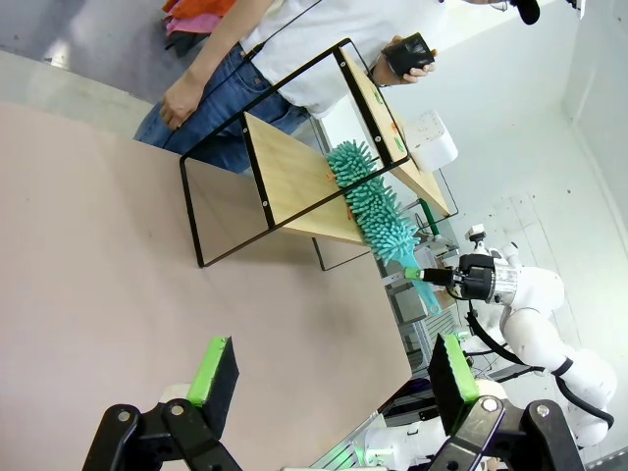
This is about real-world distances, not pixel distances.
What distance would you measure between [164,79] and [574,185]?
12.550 feet

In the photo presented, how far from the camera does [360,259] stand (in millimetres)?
1130

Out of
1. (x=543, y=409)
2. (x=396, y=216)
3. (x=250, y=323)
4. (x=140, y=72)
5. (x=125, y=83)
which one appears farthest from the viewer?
(x=140, y=72)

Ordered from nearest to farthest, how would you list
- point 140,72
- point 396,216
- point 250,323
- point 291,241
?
1. point 250,323
2. point 396,216
3. point 291,241
4. point 140,72

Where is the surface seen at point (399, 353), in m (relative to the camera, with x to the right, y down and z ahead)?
(0.280, 0.369, 1.100)

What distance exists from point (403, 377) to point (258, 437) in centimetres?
68.4

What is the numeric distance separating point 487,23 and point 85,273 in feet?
8.517

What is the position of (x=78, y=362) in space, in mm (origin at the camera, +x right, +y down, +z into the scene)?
(-265, 137, 323)

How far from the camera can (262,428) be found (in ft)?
1.679

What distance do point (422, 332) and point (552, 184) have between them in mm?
2447

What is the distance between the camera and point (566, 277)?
3.024 m

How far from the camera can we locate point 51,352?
0.977ft

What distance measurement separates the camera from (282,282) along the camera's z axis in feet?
2.365

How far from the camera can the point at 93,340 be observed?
350 mm

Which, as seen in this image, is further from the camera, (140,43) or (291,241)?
(140,43)

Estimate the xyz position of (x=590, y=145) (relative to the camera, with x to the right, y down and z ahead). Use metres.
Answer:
(2.918, -1.004, 2.848)

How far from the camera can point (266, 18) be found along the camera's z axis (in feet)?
2.074

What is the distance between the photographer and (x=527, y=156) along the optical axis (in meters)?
3.331

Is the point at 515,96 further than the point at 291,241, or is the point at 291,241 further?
the point at 515,96

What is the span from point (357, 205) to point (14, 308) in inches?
24.54

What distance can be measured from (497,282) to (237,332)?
503mm

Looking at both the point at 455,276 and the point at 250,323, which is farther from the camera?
the point at 455,276

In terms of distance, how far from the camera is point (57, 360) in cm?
30.1
